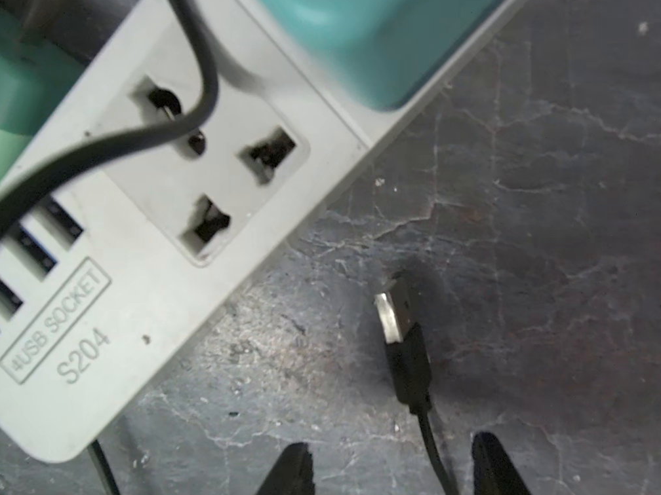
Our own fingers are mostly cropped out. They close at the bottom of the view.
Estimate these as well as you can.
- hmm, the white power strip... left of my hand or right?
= left
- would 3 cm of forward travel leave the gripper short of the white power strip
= no
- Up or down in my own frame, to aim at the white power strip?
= up
